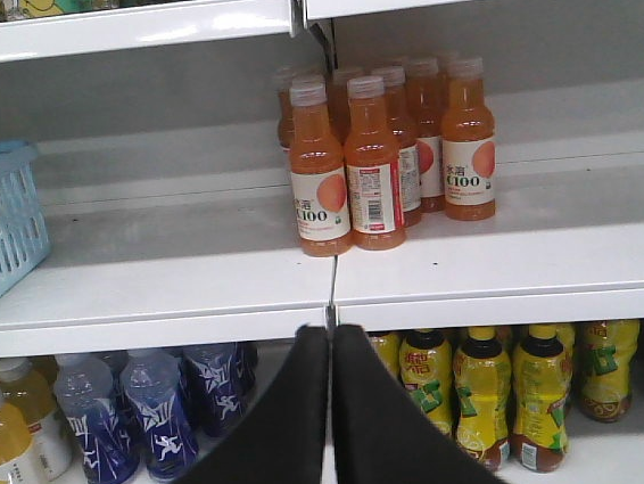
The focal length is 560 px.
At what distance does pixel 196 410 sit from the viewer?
2.682ft

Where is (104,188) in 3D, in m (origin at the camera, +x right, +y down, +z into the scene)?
(-0.348, -0.086, 0.911)

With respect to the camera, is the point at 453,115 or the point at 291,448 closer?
the point at 291,448

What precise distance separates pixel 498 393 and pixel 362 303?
0.23 meters

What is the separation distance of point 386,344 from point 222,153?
38.7 centimetres

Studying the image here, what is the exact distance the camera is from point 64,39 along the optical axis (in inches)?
18.37

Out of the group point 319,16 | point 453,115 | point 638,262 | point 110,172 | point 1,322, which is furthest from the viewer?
point 110,172

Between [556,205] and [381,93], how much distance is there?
284 millimetres

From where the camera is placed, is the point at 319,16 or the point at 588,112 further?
the point at 588,112

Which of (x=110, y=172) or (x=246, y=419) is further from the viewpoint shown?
(x=110, y=172)

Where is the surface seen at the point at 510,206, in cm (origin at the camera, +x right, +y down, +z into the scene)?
(24.5, -4.6, 73.6)

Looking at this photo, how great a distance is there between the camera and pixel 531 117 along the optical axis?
0.82 meters

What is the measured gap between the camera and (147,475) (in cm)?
79.1

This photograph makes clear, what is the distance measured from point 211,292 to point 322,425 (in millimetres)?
553

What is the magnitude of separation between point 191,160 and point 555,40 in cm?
55.7

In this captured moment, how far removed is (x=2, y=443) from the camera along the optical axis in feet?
2.28

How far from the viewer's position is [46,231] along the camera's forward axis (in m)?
0.76

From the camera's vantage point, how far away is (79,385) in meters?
0.72

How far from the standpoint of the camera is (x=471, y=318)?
22.03 inches

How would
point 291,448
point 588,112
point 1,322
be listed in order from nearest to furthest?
point 291,448, point 1,322, point 588,112

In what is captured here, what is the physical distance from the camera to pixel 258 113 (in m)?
0.85

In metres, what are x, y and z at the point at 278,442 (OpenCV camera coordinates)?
(-0.006, 0.026, 0.075)
